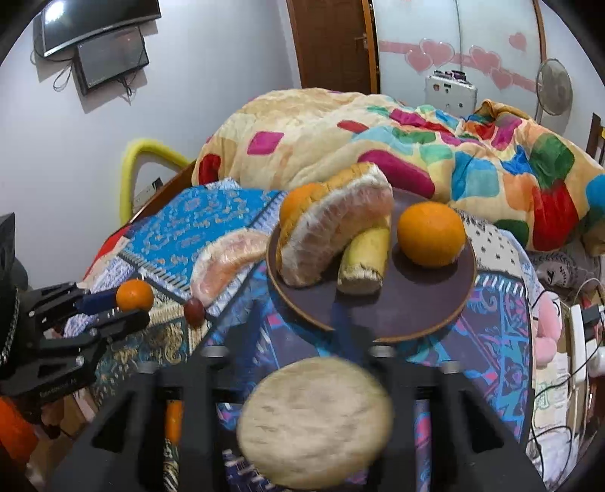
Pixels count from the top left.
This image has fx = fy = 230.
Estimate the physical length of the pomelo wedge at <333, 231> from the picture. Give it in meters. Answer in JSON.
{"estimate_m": 0.111}
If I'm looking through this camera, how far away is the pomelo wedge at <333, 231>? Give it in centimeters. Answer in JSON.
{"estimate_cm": 16.8}
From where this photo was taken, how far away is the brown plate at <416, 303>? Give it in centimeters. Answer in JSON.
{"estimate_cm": 16.3}
